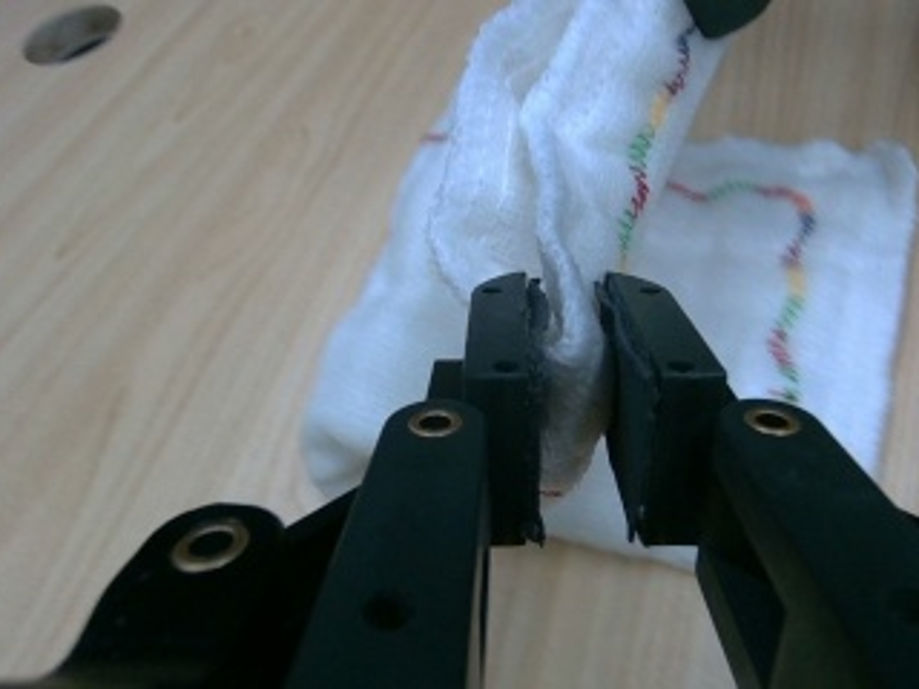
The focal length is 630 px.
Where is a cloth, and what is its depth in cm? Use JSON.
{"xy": [561, 190], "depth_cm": 10.2}
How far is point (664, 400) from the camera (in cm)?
7.5
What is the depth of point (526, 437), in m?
0.077
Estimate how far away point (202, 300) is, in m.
0.209
